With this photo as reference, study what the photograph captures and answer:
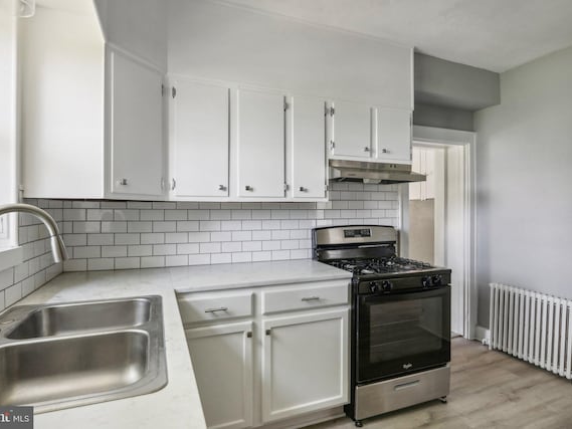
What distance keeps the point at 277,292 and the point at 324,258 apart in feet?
2.58

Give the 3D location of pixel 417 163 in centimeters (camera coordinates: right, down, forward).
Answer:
(165, -64, 417)

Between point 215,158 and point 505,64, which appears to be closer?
point 215,158

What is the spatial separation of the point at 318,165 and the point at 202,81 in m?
0.94

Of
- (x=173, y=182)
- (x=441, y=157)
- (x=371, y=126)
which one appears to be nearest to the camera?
(x=173, y=182)

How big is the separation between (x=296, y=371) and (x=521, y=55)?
3.16 m

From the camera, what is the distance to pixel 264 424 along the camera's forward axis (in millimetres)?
1997

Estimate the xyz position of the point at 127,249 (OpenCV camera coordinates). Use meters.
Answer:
(-1.07, 0.24, 2.24)

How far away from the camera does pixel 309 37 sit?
7.63 ft

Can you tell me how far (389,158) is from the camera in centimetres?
262

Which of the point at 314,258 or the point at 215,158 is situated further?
the point at 314,258

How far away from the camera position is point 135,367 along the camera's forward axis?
1.05m

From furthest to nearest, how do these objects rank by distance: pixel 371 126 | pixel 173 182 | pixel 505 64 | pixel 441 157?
1. pixel 441 157
2. pixel 505 64
3. pixel 371 126
4. pixel 173 182

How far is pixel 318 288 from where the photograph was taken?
207 cm

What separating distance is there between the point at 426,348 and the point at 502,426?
2.05 feet

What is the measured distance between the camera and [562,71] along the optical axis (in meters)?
2.74

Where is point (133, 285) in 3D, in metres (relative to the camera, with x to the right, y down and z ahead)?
(-0.82, 0.38, 1.78)

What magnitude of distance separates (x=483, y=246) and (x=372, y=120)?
1.89 meters

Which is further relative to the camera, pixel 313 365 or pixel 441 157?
pixel 441 157

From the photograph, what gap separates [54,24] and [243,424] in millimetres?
2322

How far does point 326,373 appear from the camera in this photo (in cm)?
210

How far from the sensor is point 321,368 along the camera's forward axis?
82.1 inches

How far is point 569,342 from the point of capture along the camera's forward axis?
8.53 feet
